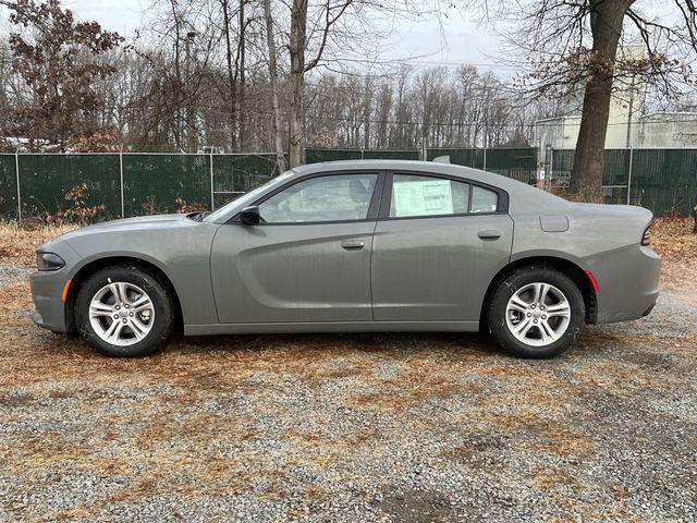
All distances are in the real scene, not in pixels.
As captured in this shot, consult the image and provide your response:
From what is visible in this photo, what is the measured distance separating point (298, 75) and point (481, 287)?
9623 millimetres

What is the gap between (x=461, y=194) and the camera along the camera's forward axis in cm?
476

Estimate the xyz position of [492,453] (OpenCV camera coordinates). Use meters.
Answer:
(0.76, 1.01, 3.16)

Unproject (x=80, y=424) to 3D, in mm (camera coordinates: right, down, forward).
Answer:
(-1551, 941, 3471)

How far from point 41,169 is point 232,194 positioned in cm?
474

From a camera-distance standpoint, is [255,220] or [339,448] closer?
[339,448]

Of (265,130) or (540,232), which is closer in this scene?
(540,232)

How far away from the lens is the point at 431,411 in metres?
3.69

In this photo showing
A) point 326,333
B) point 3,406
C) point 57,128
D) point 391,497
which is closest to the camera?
point 391,497

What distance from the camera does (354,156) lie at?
1709cm

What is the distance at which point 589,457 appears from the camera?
10.3 ft

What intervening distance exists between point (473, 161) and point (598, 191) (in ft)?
17.1

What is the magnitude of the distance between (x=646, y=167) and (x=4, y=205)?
17.1m

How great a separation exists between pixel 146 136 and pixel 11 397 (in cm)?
1955

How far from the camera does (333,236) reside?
4.59 m

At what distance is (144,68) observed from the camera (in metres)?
28.4

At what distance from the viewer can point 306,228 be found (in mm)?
4629

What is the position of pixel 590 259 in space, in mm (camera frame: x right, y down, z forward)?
(1853, -12, 4594)

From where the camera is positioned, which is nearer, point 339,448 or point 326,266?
point 339,448

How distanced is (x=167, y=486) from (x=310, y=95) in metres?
14.7

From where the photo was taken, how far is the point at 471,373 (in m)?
4.38

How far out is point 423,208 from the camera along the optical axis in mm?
4738

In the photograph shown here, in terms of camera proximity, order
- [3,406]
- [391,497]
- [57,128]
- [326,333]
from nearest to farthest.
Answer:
[391,497]
[3,406]
[326,333]
[57,128]
